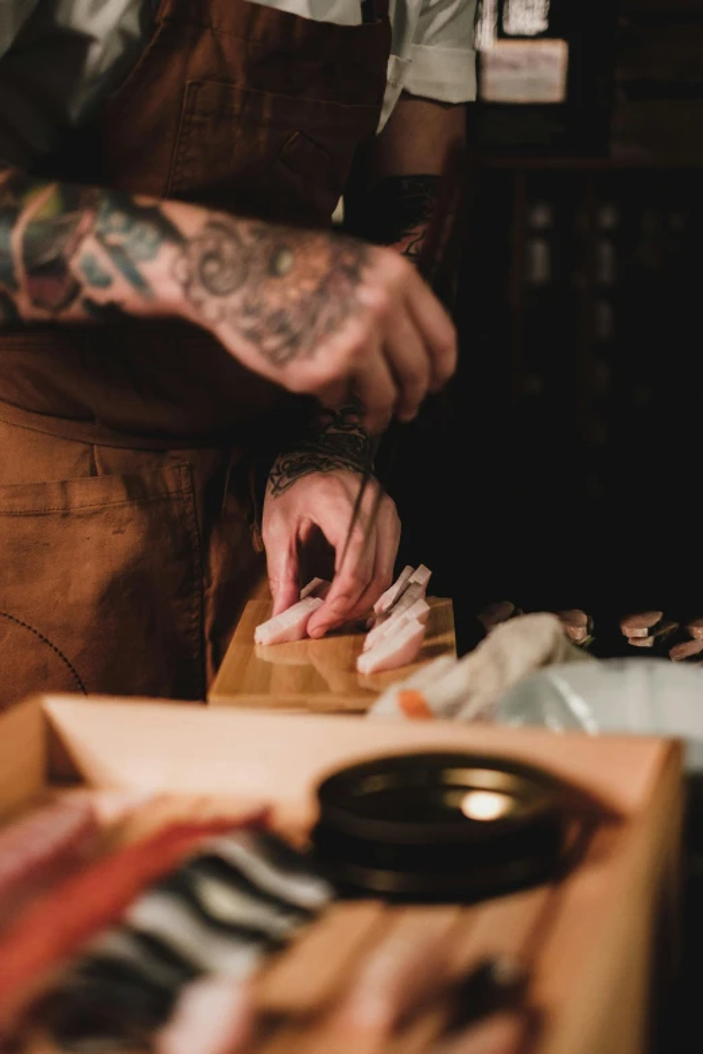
From the look of it, the round black lid seen at (439, 827) is 74.6 cm from the camera.
The Euclidean distance from the spot at (307, 510) to the round black lid seen at (439, 827) measures 62.1 cm.
In camera coordinates, the white cloth seen at (485, 671) has a depth of 94.8 cm.
From the lens, the spot at (307, 510) is about 134.5 cm away.
Of the two, the spot at (8, 595) and the spot at (116, 240), the farther is the spot at (8, 595).
The spot at (579, 771) lies at roughly 81.1 cm from the camera.
